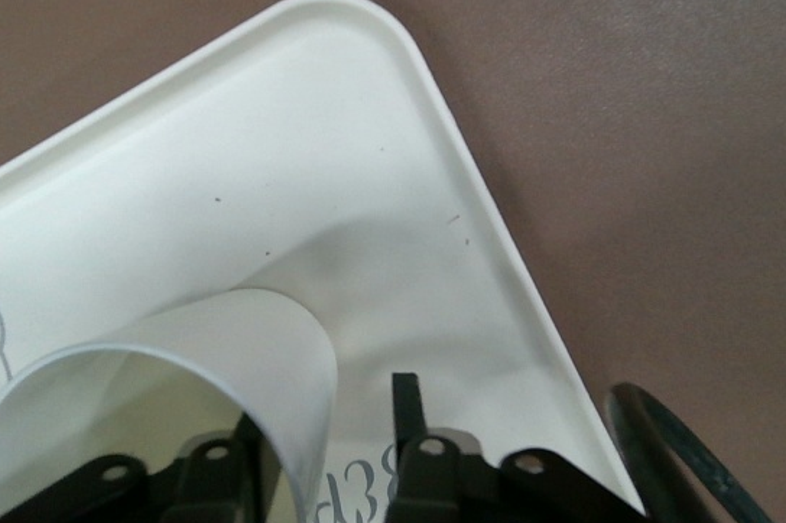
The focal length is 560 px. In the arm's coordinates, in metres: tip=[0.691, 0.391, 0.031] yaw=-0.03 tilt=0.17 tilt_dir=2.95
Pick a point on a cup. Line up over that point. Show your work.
Cup: at (62, 421)
Where the gripper would land: (336, 402)
Gap right in the picture ≈ -0.071 m
Gap up in the picture ≈ 0.001 m
Picture right, in the arm's axes = (cos(yaw), sin(yaw)) = (cos(-0.03), sin(-0.03)) = (1.000, -0.030)
Picture up, in the arm's axes = (-sin(yaw), cos(yaw)) = (0.030, 1.000)
Move = gap right × picture right + gap up × picture up = -0.071 × (1.000, -0.030) + 0.001 × (0.030, 1.000) = (-0.071, 0.003) m
New position = tip + move = (0.691, 0.391) + (-0.071, 0.003) = (0.620, 0.394) m
Distance to move = √((-0.071)² + 0.003²) = 0.071 m
Lined up to begin with (within 0.02 m)? 0.071 ≥ 0.02, so no
